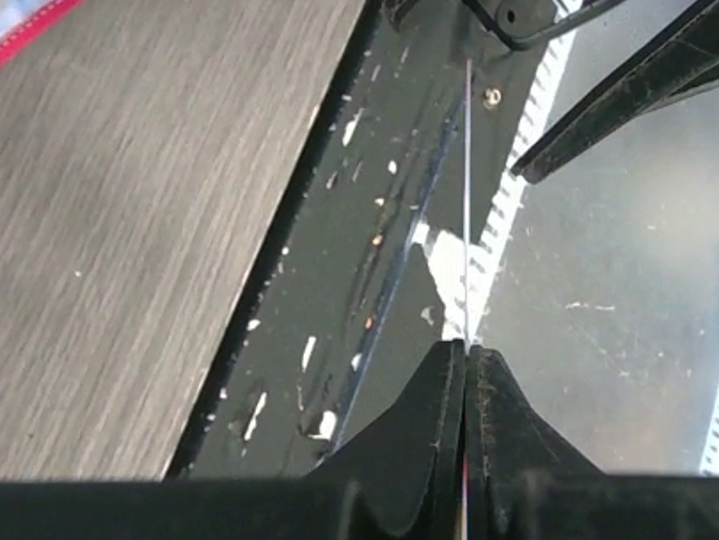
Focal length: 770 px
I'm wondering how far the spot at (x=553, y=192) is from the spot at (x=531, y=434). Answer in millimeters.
355
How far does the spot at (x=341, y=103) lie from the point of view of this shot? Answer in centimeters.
32.3
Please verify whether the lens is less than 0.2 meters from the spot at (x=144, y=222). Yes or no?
No.
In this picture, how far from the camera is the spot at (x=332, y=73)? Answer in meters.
0.317
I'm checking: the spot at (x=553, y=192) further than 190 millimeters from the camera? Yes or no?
Yes.
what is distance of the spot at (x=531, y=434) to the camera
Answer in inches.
3.6
